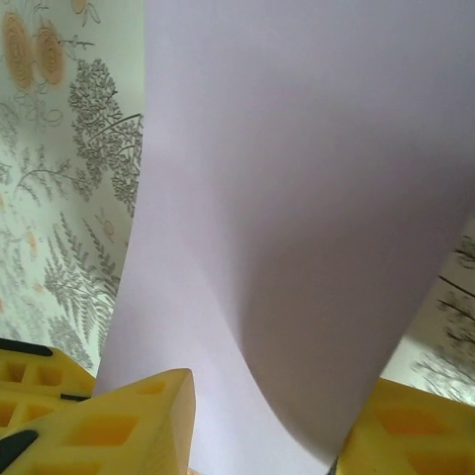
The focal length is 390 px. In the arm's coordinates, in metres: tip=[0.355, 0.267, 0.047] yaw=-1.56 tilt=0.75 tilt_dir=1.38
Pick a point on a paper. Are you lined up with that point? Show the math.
Paper: at (327, 139)
Where the gripper would land, going straight down: (332, 327)
Gap right in the image ≈ 0.000 m
Gap up in the image ≈ 0.056 m
Image right, in the arm's axes = (cos(yaw), sin(yaw)) = (cos(-1.56), sin(-1.56)) = (0.011, -1.000)
Image up, in the arm's axes = (-sin(yaw), cos(yaw)) = (1.000, 0.011)
Move = gap right × image right + gap up × image up = 0.000 × (0.011, -1.000) + 0.056 × (1.000, 0.011) = (0.056, 0.001) m
New position = tip + move = (0.355, 0.267) + (0.056, 0.001) = (0.411, 0.268) m
Distance to move = √(0.056² + 0.001²) = 0.056 m
Lined up (within 0.02 m)? 0.056 ≥ 0.02, so no
